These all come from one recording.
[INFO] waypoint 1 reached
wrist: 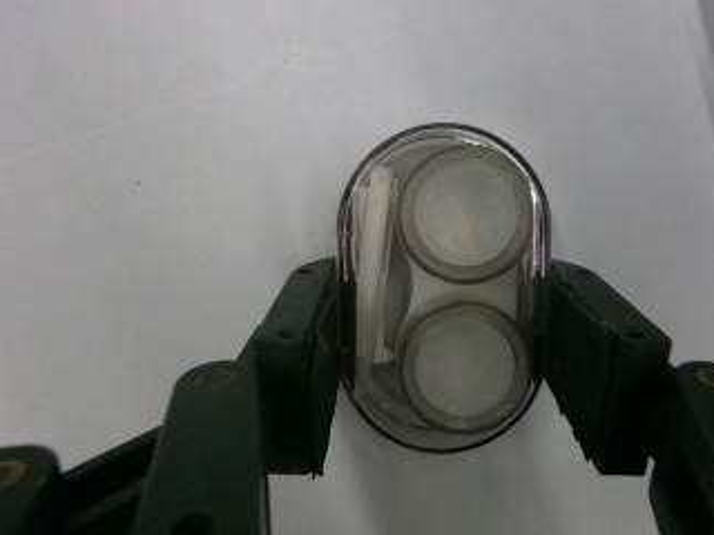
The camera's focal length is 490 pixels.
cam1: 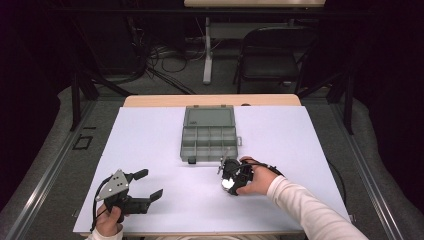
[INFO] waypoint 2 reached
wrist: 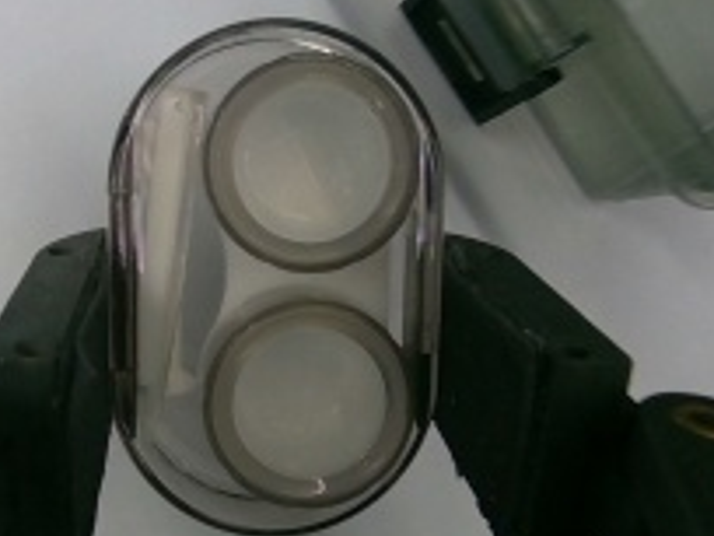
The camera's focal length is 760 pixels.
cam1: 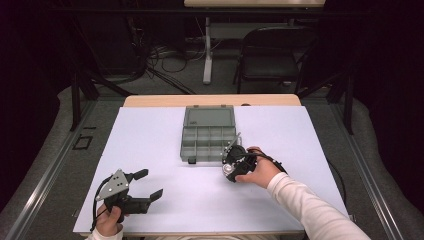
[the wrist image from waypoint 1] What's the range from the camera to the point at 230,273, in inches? 4.4 inches.
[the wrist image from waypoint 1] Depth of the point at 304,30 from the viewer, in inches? 4.2 inches.
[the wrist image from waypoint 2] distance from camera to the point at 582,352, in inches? 2.9 inches.
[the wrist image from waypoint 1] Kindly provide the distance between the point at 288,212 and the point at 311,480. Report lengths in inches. 2.5 inches.
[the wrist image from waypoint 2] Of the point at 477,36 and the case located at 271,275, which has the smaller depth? The case located at 271,275.
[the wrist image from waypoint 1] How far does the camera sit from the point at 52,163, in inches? 4.4 inches.
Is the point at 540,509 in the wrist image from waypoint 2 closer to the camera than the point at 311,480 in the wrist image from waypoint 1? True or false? True.
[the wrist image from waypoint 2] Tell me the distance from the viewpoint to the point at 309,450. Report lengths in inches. 3.2 inches.
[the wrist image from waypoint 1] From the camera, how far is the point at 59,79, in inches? 4.4 inches.
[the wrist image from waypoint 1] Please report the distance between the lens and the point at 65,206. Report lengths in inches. 4.5 inches.
